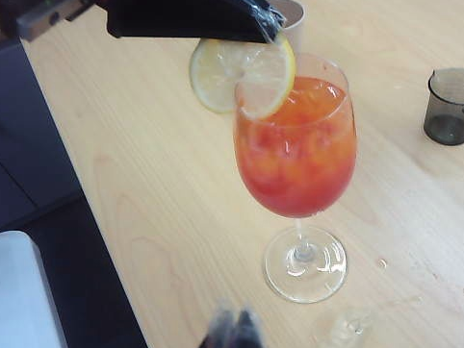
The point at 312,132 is one hundred ninety-one millimetres above the table.
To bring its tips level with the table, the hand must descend two hundred fifty-nine millimetres.
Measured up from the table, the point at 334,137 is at one hundred eighty-two millimetres.
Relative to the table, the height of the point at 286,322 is zero millimetres.
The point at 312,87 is one hundred eighty-seven millimetres above the table.
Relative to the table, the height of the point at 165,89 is zero millimetres.
